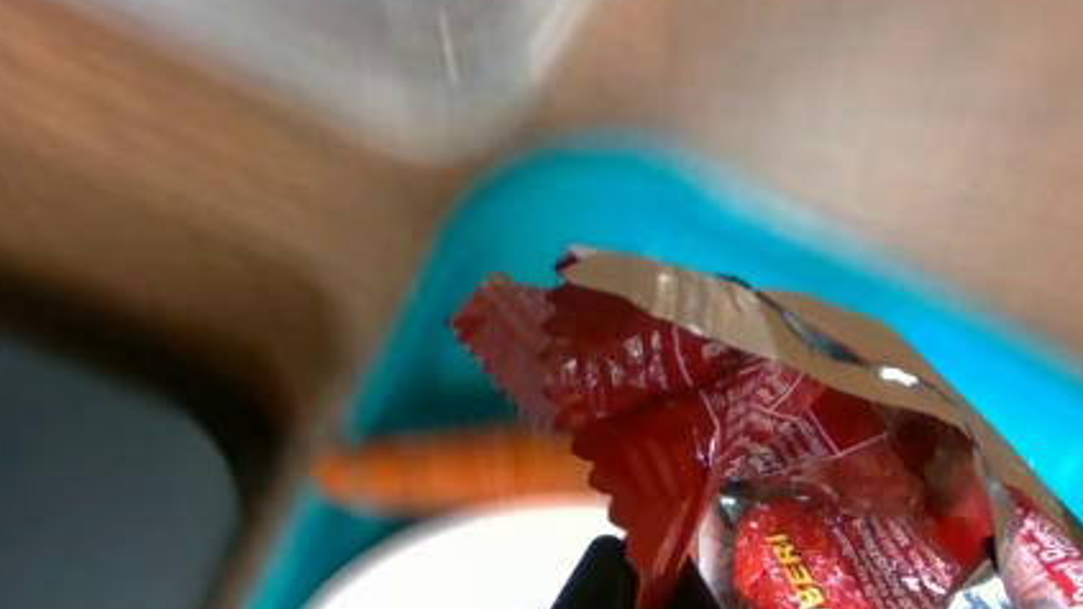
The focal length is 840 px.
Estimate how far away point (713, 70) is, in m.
0.22
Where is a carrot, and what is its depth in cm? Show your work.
Pixel: (428, 472)
Endpoints: (445, 430), (455, 508)
Apparent span = √((455 − 445)² + (508 − 430)²) = 79 px
True span ≈ 2.0 cm
Depth = focal length × true span ÷ apparent span = 840 × 2.0 ÷ 79 = 21.3 cm
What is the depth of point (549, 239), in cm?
22.5
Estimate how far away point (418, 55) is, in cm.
21.7
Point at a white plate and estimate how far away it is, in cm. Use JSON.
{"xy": [436, 605], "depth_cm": 23.5}
